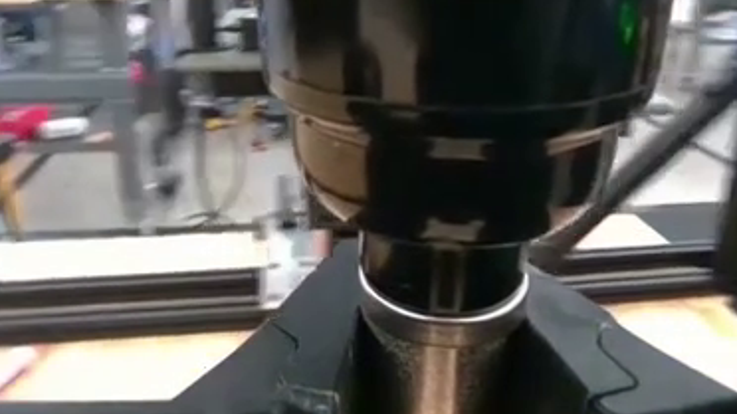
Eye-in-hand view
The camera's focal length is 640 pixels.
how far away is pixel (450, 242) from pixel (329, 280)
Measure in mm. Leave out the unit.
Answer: 23
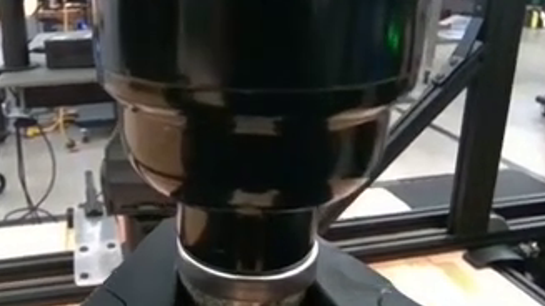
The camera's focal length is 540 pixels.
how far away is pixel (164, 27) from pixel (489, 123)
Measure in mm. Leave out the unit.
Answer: 523
